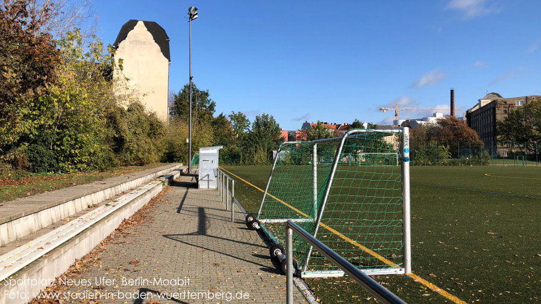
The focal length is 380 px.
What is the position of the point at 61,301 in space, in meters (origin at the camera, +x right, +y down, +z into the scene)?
(-2.07, 1.48, 3.80)

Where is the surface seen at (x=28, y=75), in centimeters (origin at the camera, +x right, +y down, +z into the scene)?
(-708, -223, 1121)

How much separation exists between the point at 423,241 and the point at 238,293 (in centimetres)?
385

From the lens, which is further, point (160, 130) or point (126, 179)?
point (160, 130)

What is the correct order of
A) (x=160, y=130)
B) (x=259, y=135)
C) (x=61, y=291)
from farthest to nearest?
(x=259, y=135) → (x=160, y=130) → (x=61, y=291)

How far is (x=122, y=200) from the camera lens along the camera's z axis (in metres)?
9.06

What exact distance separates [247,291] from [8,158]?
13.7 metres

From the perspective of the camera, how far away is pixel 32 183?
34.9 feet

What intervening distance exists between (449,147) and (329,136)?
16.7 meters

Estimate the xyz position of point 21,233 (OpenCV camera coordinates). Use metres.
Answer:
(-3.22, 1.06, 4.96)

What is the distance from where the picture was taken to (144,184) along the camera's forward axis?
46.1ft

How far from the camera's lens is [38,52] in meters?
10.7

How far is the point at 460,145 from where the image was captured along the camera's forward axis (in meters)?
51.5

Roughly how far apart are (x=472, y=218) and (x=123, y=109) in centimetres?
1972

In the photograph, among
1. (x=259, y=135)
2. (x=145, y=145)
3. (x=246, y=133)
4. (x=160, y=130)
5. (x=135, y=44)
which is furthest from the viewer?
(x=246, y=133)

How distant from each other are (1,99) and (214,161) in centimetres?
804

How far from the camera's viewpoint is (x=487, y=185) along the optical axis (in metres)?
18.4

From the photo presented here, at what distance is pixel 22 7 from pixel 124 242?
28.6ft

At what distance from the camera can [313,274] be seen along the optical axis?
471 cm

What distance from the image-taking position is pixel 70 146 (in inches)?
634

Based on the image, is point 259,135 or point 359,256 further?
point 259,135

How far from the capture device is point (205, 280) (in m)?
4.59

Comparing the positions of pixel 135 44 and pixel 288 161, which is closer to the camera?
pixel 288 161
